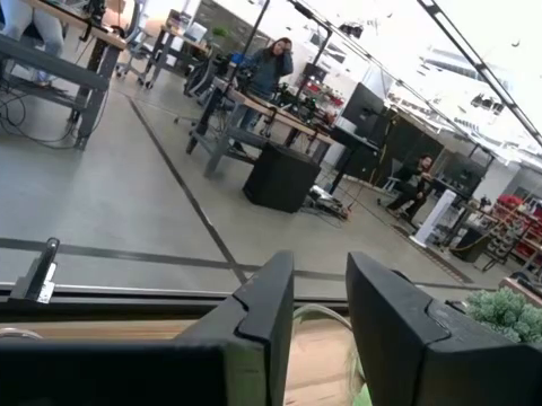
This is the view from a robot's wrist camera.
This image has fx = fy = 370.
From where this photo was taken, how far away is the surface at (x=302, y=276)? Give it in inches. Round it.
98 in
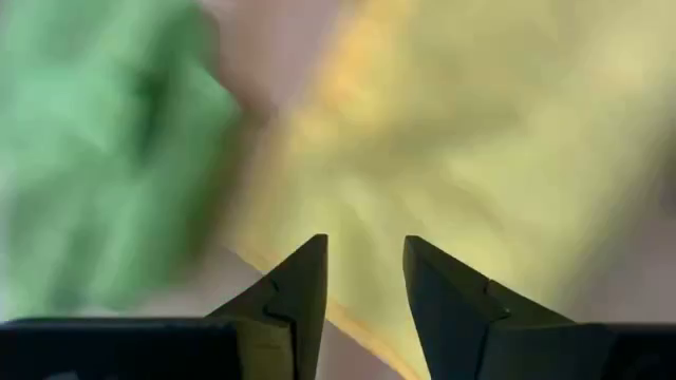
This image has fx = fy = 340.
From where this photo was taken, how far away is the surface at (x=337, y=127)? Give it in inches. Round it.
7 in
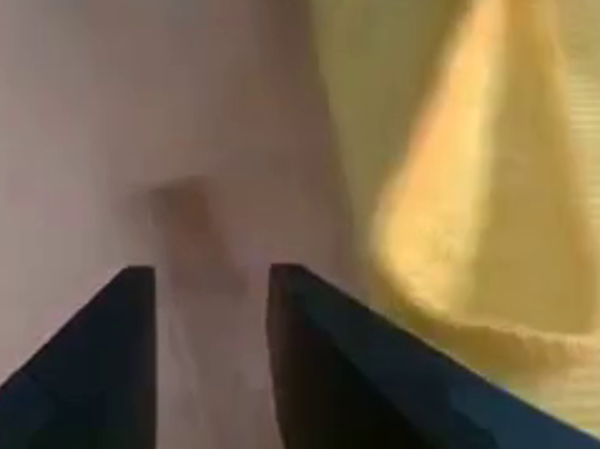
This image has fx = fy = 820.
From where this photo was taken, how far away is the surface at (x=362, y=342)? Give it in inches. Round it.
3 in
